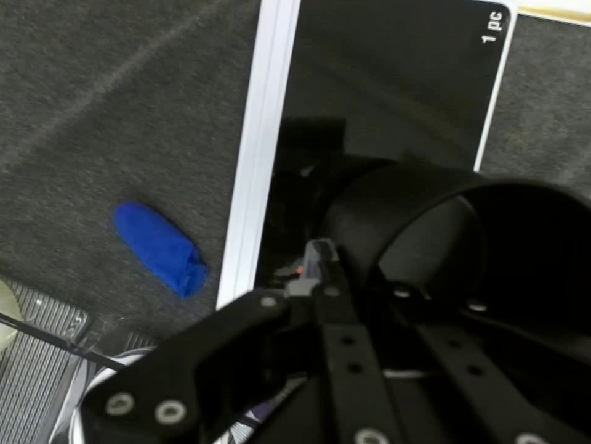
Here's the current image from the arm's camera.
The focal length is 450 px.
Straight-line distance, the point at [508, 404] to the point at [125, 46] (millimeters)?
About 230 mm.
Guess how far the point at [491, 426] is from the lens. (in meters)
Looks like 0.075 m.
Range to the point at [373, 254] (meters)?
Close to 0.141 m.
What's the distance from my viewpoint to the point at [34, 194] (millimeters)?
Roughly 241 mm.
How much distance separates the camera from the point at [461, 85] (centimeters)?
Approximately 23.4 cm.
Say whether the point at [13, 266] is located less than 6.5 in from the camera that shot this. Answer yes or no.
no
